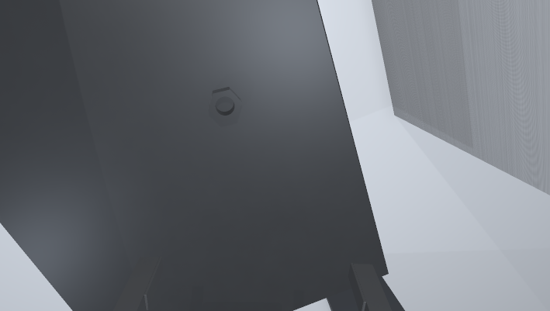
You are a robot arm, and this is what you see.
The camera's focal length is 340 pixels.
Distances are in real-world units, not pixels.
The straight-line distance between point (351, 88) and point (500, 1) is 56 cm.
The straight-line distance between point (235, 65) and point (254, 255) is 30 cm.
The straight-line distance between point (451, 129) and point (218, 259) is 71 cm.
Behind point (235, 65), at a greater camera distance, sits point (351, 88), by 73 cm.
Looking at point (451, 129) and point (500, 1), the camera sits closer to point (500, 1).
